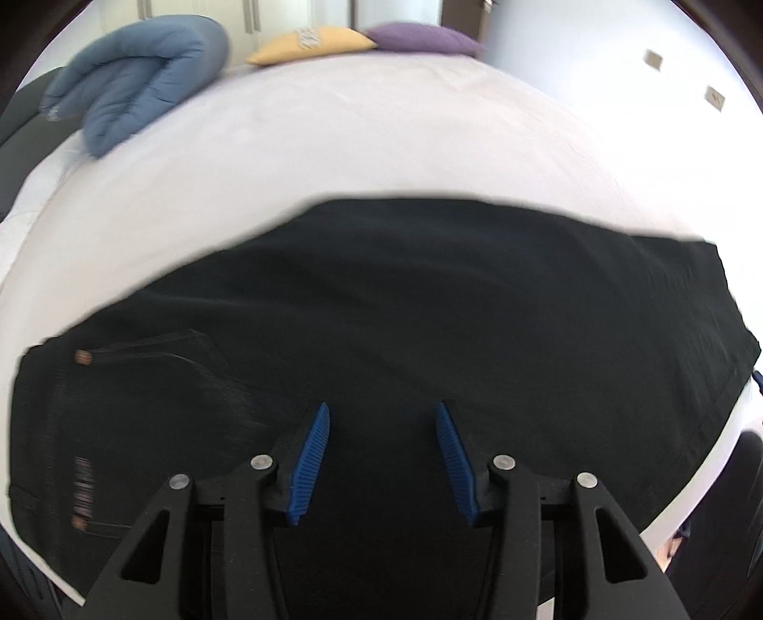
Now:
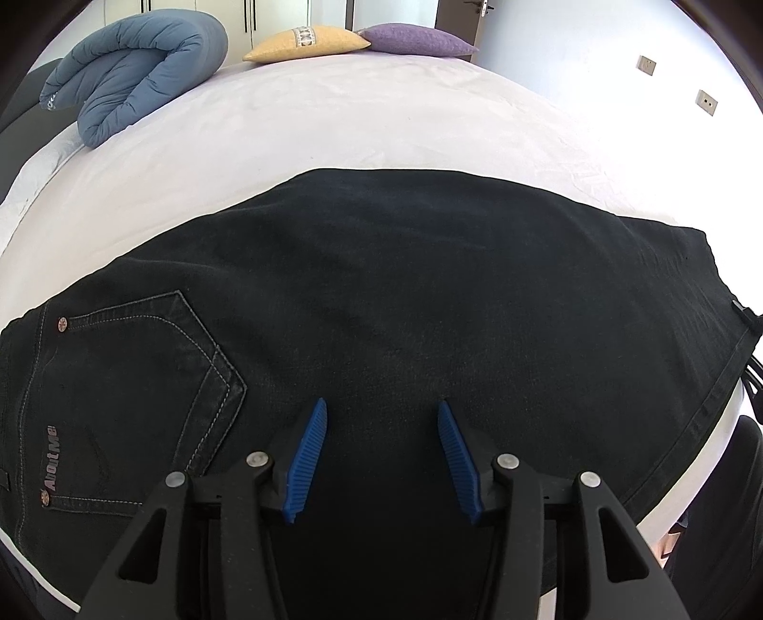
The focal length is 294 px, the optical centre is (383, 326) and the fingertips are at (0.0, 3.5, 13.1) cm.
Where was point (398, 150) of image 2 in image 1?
[409, 169]
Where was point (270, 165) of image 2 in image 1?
[281, 186]
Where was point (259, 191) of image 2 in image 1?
[273, 220]
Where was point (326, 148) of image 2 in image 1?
[337, 166]
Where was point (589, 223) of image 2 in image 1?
[598, 245]
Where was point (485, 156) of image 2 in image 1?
[496, 172]
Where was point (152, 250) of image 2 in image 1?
[168, 283]
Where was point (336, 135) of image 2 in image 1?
[347, 151]
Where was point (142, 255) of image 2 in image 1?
[159, 289]
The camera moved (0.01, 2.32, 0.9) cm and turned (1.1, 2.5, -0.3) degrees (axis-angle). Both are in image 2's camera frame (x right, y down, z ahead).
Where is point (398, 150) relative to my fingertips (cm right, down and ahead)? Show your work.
Match in image 1: (409, 169)
Lens distortion: too large to triangulate
Estimated depth ~ 24.0 cm
Right of the camera ~ 1.4 cm
Down from the camera ~ -16.5 cm
Offset = (right, down, depth) - fingertips = (1.4, -16.5, 24.0) - (0.0, 3.5, 13.1) = (1.4, -20.0, 10.9) cm
If I closed now, would that point be between the fingertips? no
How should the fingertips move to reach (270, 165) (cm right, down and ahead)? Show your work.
Match in image 1: (281, 186)
Lens distortion: too large to triangulate
Estimated depth ~ 22.3 cm
Right of the camera ~ -10.3 cm
Down from the camera ~ -14.6 cm
Offset = (right, down, depth) - fingertips = (-10.3, -14.6, 22.3) - (0.0, 3.5, 13.1) = (-10.3, -18.1, 9.2) cm
If I closed now, would that point be between the fingertips? no
